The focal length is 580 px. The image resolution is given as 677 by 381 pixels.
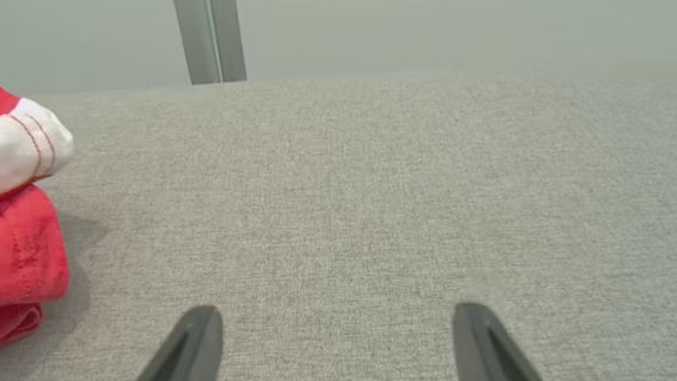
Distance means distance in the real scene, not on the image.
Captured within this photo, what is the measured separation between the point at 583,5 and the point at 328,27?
309mm

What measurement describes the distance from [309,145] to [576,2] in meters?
0.555

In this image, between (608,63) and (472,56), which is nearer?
(608,63)

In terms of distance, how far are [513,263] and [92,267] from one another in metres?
0.175

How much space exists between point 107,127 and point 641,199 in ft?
0.983

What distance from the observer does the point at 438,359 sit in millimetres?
197

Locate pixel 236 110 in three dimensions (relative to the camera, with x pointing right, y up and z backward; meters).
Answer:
(-0.065, 0.051, -0.383)

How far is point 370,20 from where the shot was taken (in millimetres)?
750

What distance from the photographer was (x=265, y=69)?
0.777 metres

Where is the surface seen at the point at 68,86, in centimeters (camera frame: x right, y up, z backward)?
(-34.8, 13.3, -76.3)

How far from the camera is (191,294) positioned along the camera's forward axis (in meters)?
0.225

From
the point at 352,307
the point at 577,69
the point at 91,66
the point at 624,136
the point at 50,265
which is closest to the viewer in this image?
the point at 50,265

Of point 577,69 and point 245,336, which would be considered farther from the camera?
point 577,69

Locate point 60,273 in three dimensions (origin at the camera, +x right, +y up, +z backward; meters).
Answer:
(-0.097, -0.029, -0.199)

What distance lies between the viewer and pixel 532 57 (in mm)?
778

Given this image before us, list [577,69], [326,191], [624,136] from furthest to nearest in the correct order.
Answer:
[577,69] → [624,136] → [326,191]

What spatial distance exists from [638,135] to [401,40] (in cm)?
46.3

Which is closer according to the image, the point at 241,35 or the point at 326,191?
the point at 326,191

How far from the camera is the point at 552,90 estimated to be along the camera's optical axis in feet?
1.306

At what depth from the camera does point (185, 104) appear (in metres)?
0.399

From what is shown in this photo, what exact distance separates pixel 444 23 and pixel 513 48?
3.79 inches

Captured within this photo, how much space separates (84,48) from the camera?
0.740 meters

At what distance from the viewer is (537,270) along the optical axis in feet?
0.768
